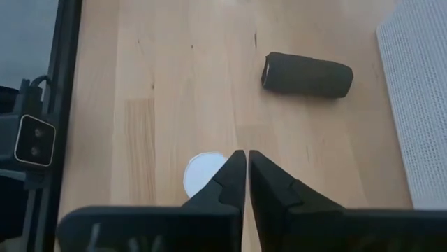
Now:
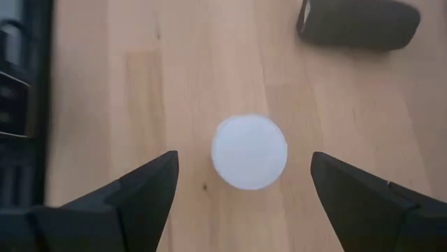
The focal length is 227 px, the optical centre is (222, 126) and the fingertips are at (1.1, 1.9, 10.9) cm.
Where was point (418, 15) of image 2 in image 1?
[351, 72]
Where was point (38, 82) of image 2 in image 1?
[60, 123]
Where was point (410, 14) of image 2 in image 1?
[343, 71]
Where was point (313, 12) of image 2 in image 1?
[272, 69]
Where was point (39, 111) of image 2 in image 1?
[59, 145]
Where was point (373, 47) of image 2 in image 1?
[321, 95]
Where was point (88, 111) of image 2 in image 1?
[96, 145]
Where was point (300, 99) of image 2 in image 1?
[264, 137]
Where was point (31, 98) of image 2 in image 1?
[54, 136]
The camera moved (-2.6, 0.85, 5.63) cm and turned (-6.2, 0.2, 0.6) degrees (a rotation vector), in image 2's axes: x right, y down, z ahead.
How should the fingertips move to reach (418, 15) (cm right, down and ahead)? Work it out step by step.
Same point in image 1: (351, 72)
Lens distortion: small
Without the rotation = (351, 72) rotated by (6.2, -0.2, -0.6) degrees = (353, 44)
Parallax in x = 353 - 418 = -65 px
Pixels from centre = 353 - 222 = 131 px
Depth = (focal length · move right - pixels from centre · move ahead) / parallax = (227 · (-2.6) - 131 · 5.63) / (-65) = (-590.2 - 737.53) / (-65) = -1327.73 / (-65) = 20.4 cm
Right of the camera ≈ 17.8 cm
Down from the camera ≈ -10.1 cm
From the fingertips = (right, down, depth) - fingertips = (17.8, -10.1, 20.4) - (1.1, 1.9, 10.9) = (16.7, -12.0, 9.5) cm
Would the fingertips close on that exact spot? no
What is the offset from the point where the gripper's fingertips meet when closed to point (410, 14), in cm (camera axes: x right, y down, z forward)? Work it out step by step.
Same point in image 1: (343, 71)
Lens distortion: small
Without the rotation = (343, 71) rotated by (6.2, -0.2, -0.6) degrees = (345, 43)
Parallax in x = 345 - 410 = -65 px
Pixels from centre = 345 - 222 = 123 px
Depth = (focal length · move right - pixels from centre · move ahead) / parallax = (227 · (-2.6) - 123 · 5.63) / (-65) = (-590.2 - 692.49) / (-65) = -1282.69 / (-65) = 19.7 cm
Right of the camera ≈ 16.5 cm
Down from the camera ≈ -9.8 cm
From the fingertips = (right, down, depth) - fingertips = (16.5, -9.8, 19.7) - (1.1, 1.9, 10.9) = (15.4, -11.7, 8.8) cm
Would the fingertips close on that exact spot? no
